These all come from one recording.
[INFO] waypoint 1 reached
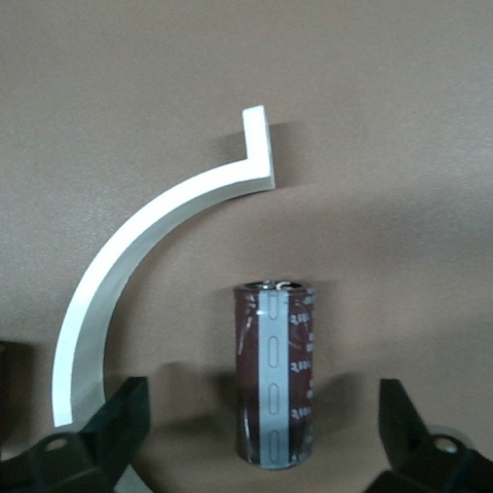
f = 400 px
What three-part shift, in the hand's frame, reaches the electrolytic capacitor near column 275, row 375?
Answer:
right: 0.6 cm, up: 2.3 cm and back: 3.0 cm
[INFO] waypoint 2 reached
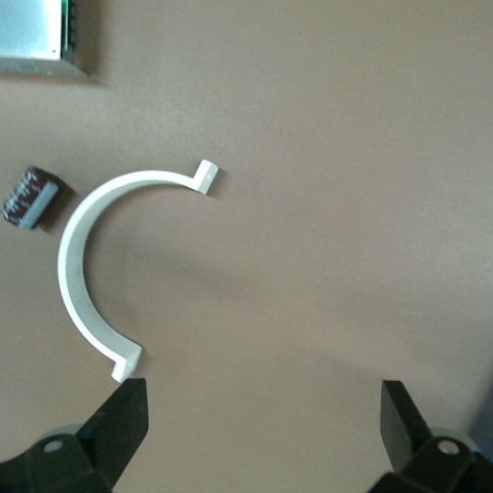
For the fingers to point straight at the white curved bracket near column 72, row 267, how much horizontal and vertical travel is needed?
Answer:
left: 17.4 cm and up: 3.3 cm
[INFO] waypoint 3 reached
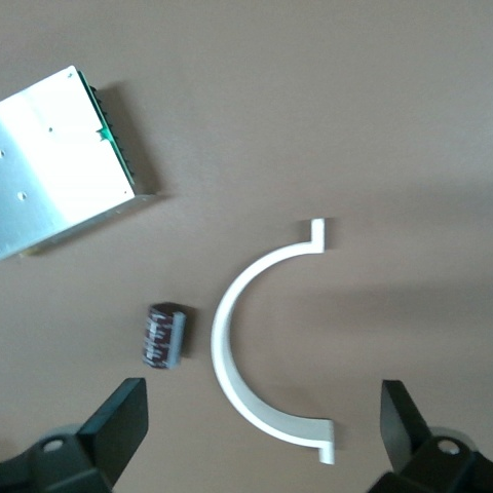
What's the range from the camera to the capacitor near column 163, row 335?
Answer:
31.2 cm
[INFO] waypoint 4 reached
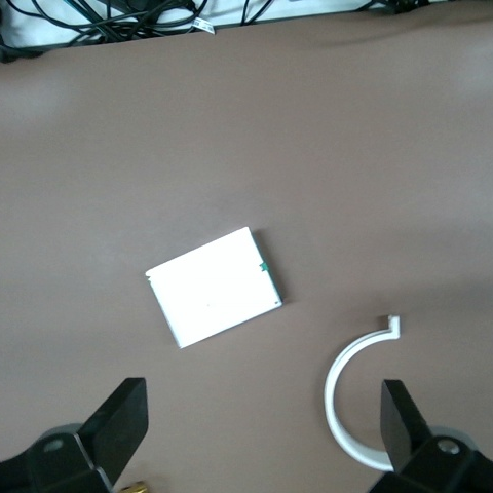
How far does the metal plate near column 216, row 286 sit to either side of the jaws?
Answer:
left: 7.4 cm
